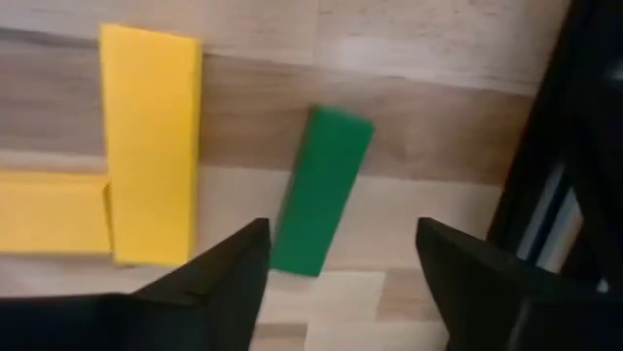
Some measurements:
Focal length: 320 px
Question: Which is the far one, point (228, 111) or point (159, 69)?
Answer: point (228, 111)

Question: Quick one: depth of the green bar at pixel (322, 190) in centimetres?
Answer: 13.5 centimeters

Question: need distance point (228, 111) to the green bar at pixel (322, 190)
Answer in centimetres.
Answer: 5.0 centimeters

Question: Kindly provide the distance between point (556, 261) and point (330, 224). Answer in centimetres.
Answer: 11.1 centimeters

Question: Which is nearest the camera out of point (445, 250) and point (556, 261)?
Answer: point (445, 250)

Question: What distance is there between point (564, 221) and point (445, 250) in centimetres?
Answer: 9.4 centimeters

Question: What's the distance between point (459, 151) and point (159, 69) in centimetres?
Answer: 12.5 centimeters

